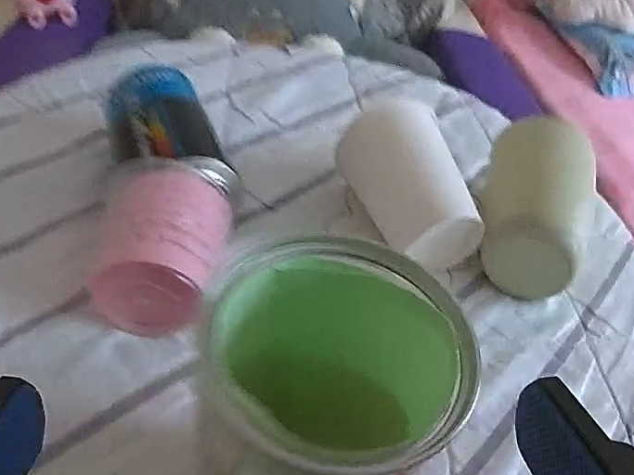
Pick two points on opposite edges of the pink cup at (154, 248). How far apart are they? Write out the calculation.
True size ≈ 8.8 cm
Edge pixels: (122, 328), (189, 166)
Apparent size = √((189 - 122)² + (328 - 166)²) = 175 px
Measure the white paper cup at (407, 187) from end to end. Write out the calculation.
True size ≈ 10.4 cm
Edge pixels: (370, 107), (444, 268)
Apparent size = √((444 - 370)² + (268 - 107)²) = 177 px
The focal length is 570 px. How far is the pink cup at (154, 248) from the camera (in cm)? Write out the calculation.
Depth = focal length · true size / apparent size = 570 · 8.8 / 175 = 28.7 cm
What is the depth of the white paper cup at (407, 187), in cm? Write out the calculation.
Depth = focal length · true size / apparent size = 570 · 10.4 / 177 = 33.5 cm
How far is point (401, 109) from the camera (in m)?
0.34
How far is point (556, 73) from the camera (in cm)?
96.0
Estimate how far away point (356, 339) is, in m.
0.15
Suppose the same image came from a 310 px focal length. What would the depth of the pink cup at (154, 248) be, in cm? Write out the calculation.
Depth = focal length · true size / apparent size = 310 · 8.8 / 175 = 15.6 cm
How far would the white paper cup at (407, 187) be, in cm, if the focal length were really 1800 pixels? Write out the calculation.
Depth = focal length · true size / apparent size = 1800 · 10.4 / 177 = 105.8 cm
